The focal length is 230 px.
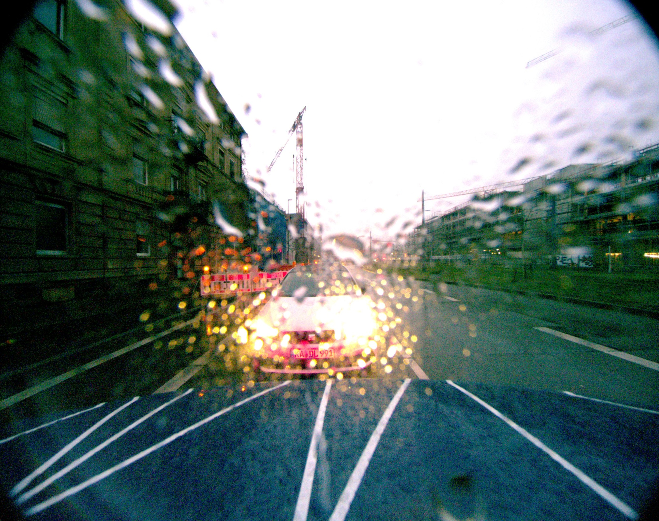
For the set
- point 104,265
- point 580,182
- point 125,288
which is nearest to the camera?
point 104,265

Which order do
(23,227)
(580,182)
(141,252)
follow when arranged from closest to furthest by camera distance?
(23,227)
(141,252)
(580,182)

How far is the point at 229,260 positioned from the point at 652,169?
64.4 meters

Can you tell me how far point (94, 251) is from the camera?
924 cm

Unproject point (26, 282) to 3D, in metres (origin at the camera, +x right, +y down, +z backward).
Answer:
(-9.40, 0.60, -7.13)

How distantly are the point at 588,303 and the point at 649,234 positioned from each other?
154 ft

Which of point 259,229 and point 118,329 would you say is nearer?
point 118,329

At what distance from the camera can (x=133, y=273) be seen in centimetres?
1086

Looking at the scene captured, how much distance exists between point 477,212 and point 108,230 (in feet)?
287

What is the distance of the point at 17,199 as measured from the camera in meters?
6.94

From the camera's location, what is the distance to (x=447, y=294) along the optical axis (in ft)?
32.0

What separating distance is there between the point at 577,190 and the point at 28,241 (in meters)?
69.7

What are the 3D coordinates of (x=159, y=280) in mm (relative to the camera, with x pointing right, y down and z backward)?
(-9161, 922, -12360)

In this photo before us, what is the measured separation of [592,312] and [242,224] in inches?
972

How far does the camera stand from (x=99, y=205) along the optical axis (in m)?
9.35

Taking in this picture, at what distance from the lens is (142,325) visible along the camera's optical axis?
6408 millimetres

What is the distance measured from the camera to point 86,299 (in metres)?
8.78

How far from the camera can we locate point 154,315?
752cm

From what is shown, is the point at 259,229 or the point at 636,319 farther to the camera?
the point at 259,229

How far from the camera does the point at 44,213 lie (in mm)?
7749

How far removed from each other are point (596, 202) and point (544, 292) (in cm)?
5459

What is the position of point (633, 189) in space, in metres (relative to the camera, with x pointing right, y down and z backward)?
(46.81, -11.39, -35.74)

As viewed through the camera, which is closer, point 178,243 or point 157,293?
point 157,293
